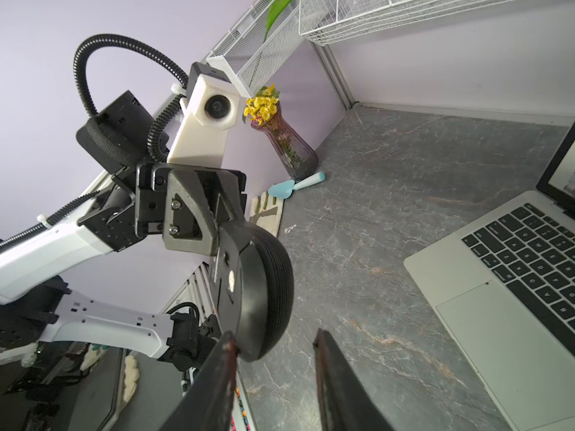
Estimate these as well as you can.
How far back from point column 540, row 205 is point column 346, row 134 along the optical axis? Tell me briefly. Relative to point column 540, row 205, point column 346, row 134 is further back by 36.0cm.
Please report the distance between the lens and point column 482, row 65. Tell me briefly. In this image, the depth of point column 482, row 65 is roughly 46.2cm.
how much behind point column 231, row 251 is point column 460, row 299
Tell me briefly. Point column 460, row 299 is farther from the camera than point column 231, row 251 by 23.5cm.
